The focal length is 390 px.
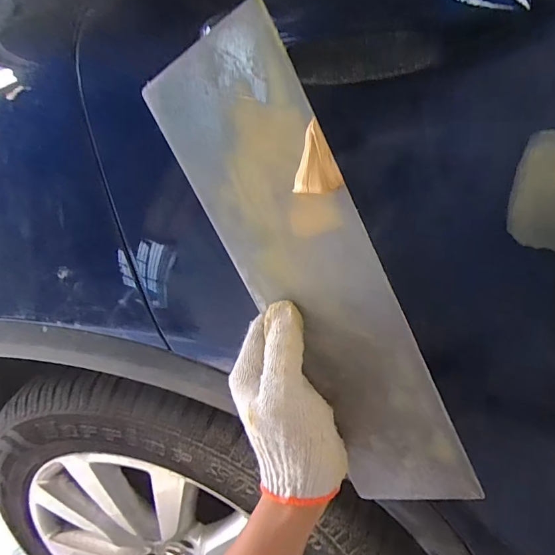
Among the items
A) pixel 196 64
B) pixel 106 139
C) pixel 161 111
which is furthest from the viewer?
pixel 106 139

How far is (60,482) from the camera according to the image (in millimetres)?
647

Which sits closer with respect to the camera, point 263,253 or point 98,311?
point 263,253

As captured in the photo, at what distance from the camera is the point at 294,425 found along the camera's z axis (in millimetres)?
240

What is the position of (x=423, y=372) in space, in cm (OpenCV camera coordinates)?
(9.4, 6.1, 24.8)

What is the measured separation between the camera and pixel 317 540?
478mm

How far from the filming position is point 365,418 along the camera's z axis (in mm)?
287

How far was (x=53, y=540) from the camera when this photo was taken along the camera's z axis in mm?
725

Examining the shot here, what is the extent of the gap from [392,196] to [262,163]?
0.097 meters

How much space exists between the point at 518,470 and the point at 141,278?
0.483 metres

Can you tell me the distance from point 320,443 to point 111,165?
29.4 cm

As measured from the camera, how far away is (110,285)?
0.369 m

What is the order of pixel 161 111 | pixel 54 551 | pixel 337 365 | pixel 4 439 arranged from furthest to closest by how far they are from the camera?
pixel 54 551 > pixel 4 439 > pixel 337 365 > pixel 161 111

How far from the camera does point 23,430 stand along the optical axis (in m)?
0.591

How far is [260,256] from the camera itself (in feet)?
0.867

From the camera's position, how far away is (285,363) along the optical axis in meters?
0.252

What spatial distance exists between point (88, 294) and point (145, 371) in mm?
90

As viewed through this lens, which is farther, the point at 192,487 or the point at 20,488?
the point at 20,488

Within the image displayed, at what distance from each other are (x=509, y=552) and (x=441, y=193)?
1.514ft

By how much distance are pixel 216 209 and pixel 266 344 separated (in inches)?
3.78

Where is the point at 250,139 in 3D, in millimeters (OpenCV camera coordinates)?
(-15, -81, 229)

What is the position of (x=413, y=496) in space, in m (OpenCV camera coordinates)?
(0.103, 0.164, 0.295)

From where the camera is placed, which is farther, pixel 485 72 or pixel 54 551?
pixel 54 551
